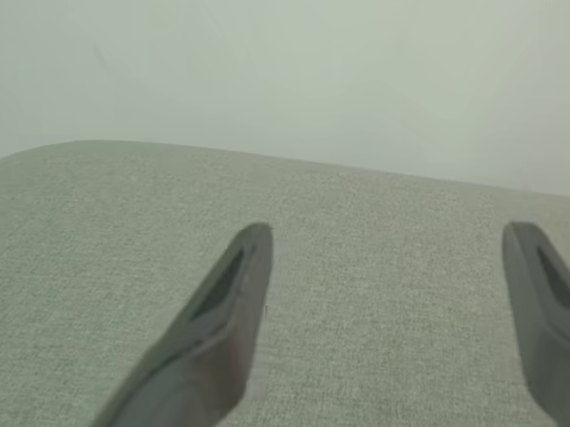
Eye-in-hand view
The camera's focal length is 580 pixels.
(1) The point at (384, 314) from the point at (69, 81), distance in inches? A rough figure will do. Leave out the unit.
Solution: 20
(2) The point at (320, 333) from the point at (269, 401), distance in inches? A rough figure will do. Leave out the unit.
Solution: 2
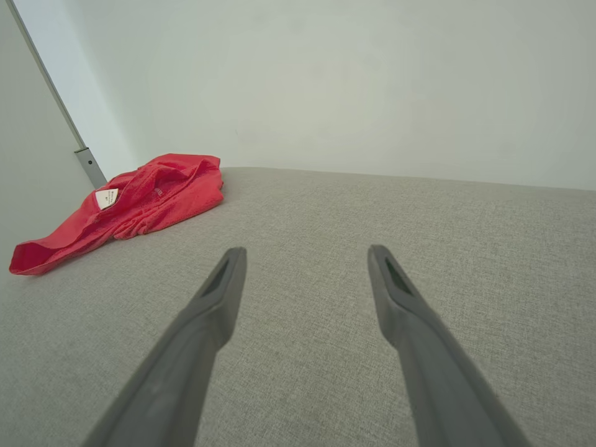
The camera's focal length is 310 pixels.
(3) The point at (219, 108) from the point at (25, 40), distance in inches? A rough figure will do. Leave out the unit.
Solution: 25
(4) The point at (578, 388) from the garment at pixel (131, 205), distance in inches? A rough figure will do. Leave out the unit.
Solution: 19
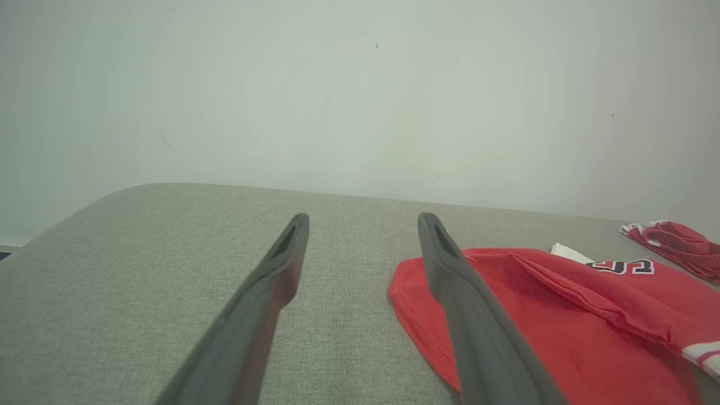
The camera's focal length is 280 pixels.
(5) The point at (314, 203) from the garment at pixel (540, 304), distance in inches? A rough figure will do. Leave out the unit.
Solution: 12
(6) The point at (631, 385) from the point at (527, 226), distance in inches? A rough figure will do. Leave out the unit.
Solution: 11
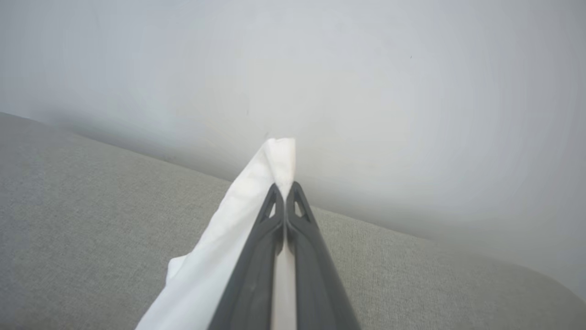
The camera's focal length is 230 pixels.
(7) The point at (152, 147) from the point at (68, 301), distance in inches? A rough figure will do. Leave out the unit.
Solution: 15
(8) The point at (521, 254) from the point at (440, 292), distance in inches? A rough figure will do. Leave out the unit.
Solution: 14
